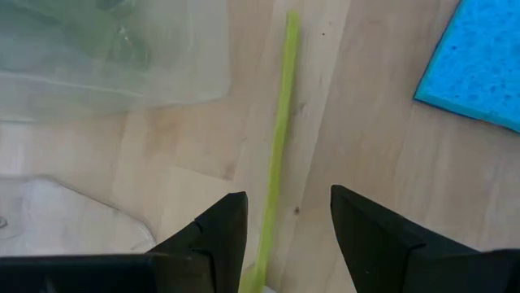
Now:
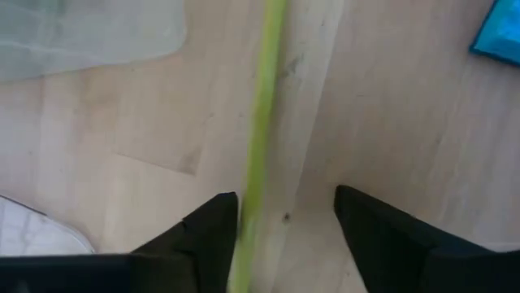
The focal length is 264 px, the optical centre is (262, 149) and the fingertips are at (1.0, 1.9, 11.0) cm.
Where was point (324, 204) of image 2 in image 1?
[323, 201]
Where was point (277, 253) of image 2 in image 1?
[289, 238]
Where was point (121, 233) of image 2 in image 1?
[173, 223]
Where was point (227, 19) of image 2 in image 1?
[258, 78]
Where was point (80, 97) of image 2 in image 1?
[152, 126]
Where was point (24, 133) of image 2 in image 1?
[108, 151]
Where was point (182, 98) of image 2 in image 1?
[224, 127]
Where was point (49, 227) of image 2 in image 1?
[119, 219]
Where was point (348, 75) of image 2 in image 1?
[337, 114]
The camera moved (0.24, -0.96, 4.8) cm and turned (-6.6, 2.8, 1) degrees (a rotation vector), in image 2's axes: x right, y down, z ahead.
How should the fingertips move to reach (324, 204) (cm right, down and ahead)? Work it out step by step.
Match in image 1: (323, 201)
Lens distortion: small
With the camera's turn undone = (323, 201) rotated by (6.6, -2.8, -1) degrees = (309, 169)
Parallax in y = 169 - 204 = -35 px
Pixels from centre = 169 - 149 = 20 px
Depth = (focal length * move down - pixels from centre * move ahead) / parallax = (264 * (-0.96) - 20 * 4.8) / (-35) = (-253.44 - 96) / (-35) = -349.44 / (-35) = 10.0 cm
Right of the camera = (x - centre x) * depth / focal length = (324 - 262) * 10.0 / 264 = 2.3 cm
Down from the camera = (y - centre y) * depth / focal length = (204 - 149) * 10.0 / 264 = 2.1 cm
Offset = (right, down, depth) - fingertips = (2.3, 2.1, 10.0) - (1.0, 1.9, 11.0) = (1.3, 0.2, -1.0) cm
Between the fingers? yes
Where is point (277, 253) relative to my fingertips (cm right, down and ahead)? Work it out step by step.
Match in image 1: (289, 238)
Lens distortion: small
With the camera's turn undone = (289, 238) rotated by (6.6, -2.8, -1) degrees = (277, 205)
Parallax in y = 205 - 253 = -48 px
Pixels from centre = 205 - 149 = 56 px
Depth = (focal length * move down - pixels from centre * move ahead) / parallax = (264 * (-0.96) - 56 * 4.8) / (-48) = (-253.44 - 268.8) / (-48) = -522.24 / (-48) = 10.9 cm
Right of the camera = (x - centre x) * depth / focal length = (277 - 262) * 10.9 / 264 = 0.6 cm
Down from the camera = (y - centre y) * depth / focal length = (253 - 149) * 10.9 / 264 = 4.3 cm
Offset = (right, down, depth) - fingertips = (0.6, 4.3, 10.9) - (1.0, 1.9, 11.0) = (-0.4, 2.4, -0.1) cm
Between the fingers? no
